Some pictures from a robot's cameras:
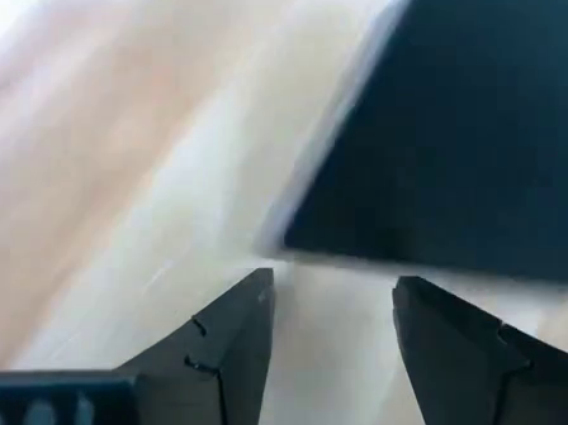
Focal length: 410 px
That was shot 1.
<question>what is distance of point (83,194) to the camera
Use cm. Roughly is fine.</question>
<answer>Somewhere near 12cm.</answer>
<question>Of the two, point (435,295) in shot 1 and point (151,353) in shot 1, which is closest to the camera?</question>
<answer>Point (151,353) in shot 1 is closer to the camera.</answer>
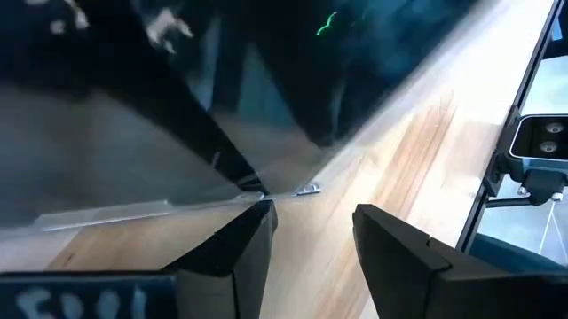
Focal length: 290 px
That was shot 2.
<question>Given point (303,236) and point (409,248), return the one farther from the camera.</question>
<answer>Point (303,236) is further.</answer>
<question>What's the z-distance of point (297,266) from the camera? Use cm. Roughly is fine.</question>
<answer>Somewhere near 12cm.</answer>
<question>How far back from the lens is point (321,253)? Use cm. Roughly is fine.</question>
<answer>Maybe 13cm.</answer>
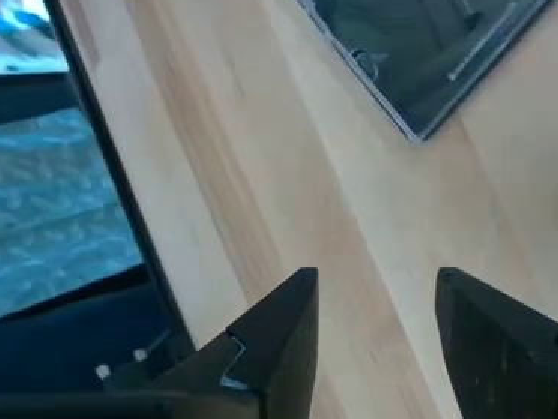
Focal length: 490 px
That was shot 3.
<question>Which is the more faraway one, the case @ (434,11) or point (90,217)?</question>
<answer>Point (90,217) is more distant.</answer>
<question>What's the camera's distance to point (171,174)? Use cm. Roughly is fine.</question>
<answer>I'd estimate 23cm.</answer>
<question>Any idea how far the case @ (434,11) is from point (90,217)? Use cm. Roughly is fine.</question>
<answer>161cm</answer>
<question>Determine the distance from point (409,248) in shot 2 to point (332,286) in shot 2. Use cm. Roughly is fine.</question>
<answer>Close to 8cm.</answer>
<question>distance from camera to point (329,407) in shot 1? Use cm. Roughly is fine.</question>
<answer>It's roughly 12cm from the lens.</answer>
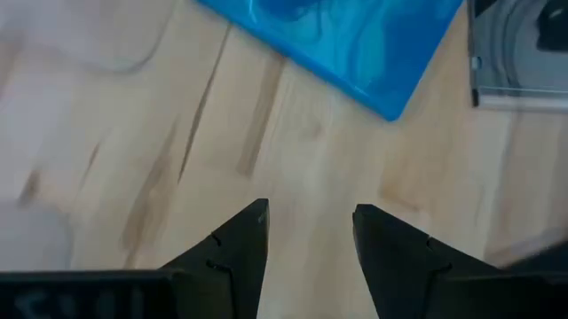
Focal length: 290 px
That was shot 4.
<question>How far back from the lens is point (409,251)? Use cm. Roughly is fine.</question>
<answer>7cm or so.</answer>
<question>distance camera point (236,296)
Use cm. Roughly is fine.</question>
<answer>I'd estimate 6cm.</answer>
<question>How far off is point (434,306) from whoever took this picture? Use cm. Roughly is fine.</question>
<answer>The camera is 6cm from point (434,306).</answer>
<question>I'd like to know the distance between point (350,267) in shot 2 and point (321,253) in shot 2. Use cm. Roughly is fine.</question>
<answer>About 2cm, straight-line.</answer>
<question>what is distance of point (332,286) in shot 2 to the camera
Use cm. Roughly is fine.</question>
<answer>13cm, roughly.</answer>
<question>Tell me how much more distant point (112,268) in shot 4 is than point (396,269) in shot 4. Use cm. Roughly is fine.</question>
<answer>Point (112,268) in shot 4 sits 13cm further back.</answer>
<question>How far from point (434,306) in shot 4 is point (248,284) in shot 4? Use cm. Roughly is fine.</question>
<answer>Around 4cm, point to point.</answer>
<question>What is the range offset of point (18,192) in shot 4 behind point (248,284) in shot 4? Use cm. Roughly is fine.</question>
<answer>Around 13cm deeper.</answer>
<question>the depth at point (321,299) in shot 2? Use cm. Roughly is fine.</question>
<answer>That's 13cm.</answer>
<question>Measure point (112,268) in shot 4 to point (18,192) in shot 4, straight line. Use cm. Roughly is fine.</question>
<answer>Estimated: 9cm.</answer>
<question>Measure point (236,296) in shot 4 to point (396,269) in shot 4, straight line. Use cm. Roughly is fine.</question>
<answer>Around 4cm, point to point.</answer>
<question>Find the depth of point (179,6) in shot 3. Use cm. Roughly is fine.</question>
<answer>20cm, roughly.</answer>
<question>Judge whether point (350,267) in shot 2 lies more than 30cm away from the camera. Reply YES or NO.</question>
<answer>NO.</answer>
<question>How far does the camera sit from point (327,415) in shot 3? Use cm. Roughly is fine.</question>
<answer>Somewhere near 18cm.</answer>
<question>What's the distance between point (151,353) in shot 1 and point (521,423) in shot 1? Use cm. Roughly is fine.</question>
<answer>approx 5cm</answer>
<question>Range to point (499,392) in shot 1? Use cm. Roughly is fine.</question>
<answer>Maybe 6cm.</answer>
